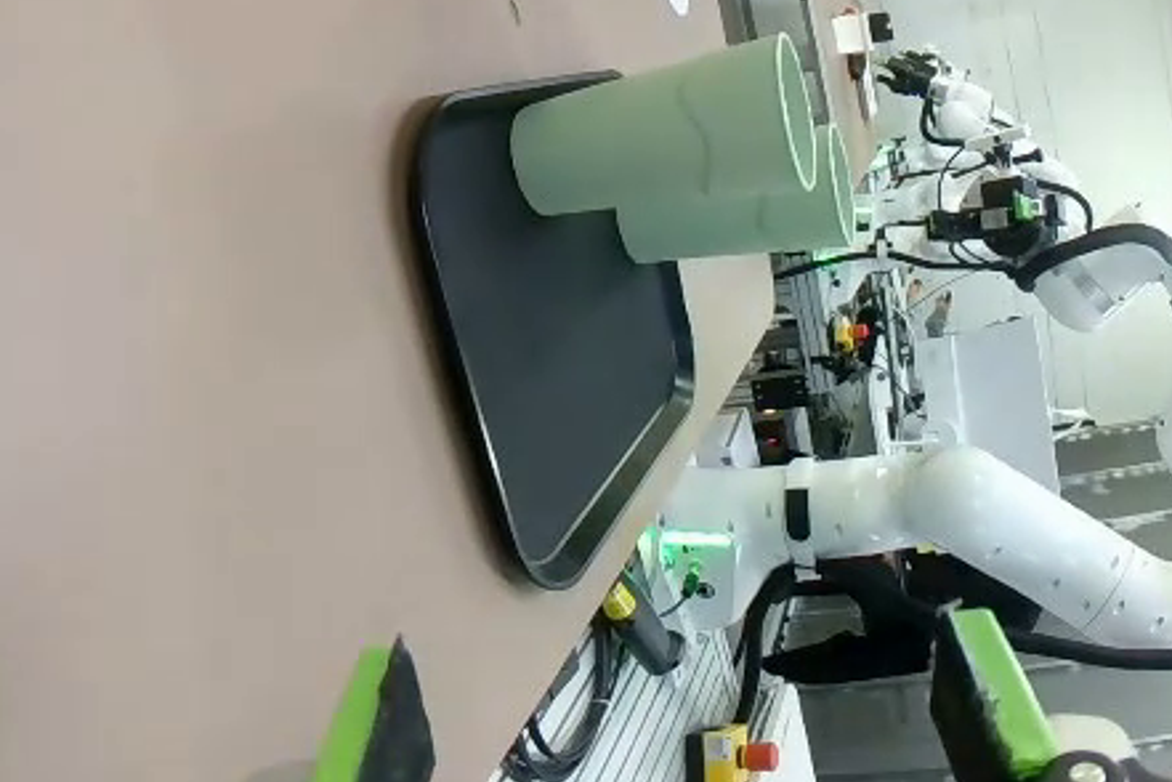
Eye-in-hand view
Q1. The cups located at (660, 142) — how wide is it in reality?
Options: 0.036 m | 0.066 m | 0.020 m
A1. 0.066 m

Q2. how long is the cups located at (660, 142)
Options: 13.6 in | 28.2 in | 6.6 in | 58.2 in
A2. 6.6 in

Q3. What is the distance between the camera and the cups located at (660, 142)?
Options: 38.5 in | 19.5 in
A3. 19.5 in

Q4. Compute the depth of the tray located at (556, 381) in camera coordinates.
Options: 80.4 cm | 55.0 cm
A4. 55.0 cm

